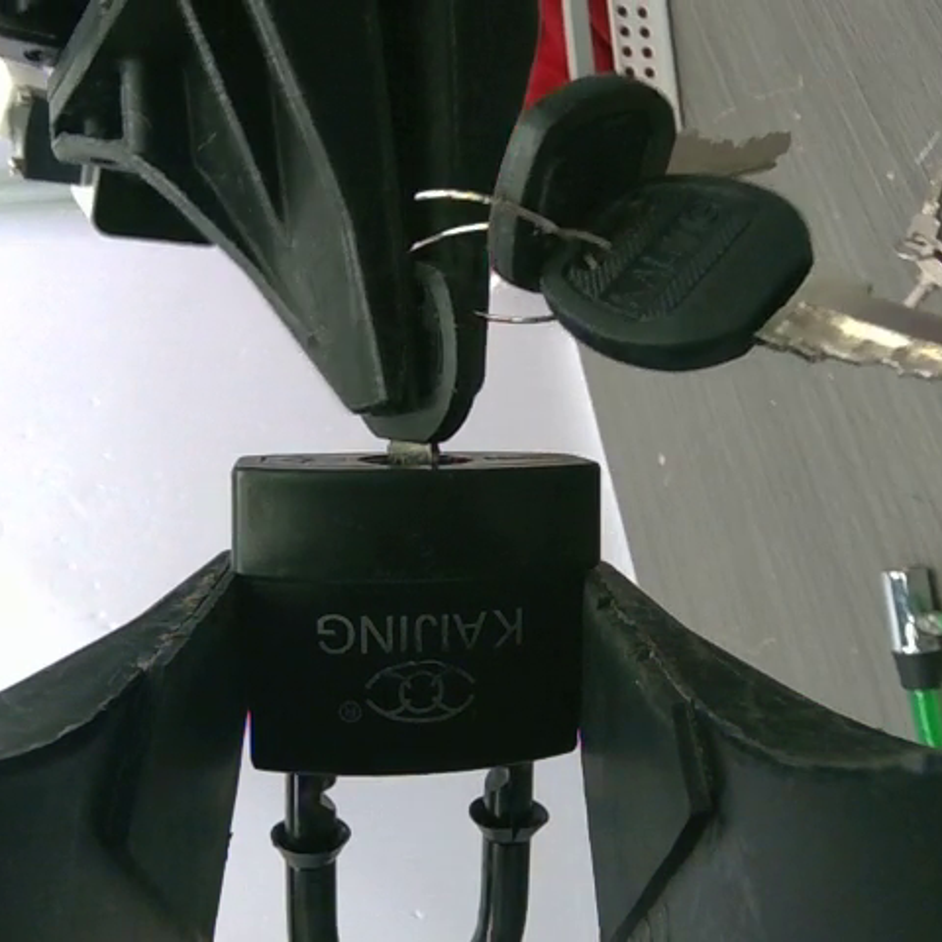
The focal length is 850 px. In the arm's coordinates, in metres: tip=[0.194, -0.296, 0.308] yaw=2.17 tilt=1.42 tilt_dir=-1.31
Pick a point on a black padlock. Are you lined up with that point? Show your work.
Black padlock: pixel (411, 564)
Spot straight below the gripper: right of the picture
Offset right in the picture ~ 0.020 m, after correcting for the viewing angle (in raw pixels, the point is left of the landing spot)
Offset up in the picture ~ 0.018 m
Picture right, in the arm's axes = (cos(yaw), sin(yaw)) = (cos(2.17), sin(2.17)) = (-0.564, 0.826)
Picture up, in the arm's axes = (-sin(yaw), cos(yaw)) = (-0.826, -0.564)
Move = offset right * picture right + offset up * picture up = 0.020 * (-0.564, 0.826) + 0.018 * (-0.826, -0.564) = (-0.026, 0.006) m
Target = tip + move = (0.194, -0.296) + (-0.026, 0.006) = (0.168, -0.290) m
Distance to move = sqrt((-0.026)**2 + 0.006**2) = 0.027 m
Lined up (within 0.02 m)? 0.027 >= 0.02, so no
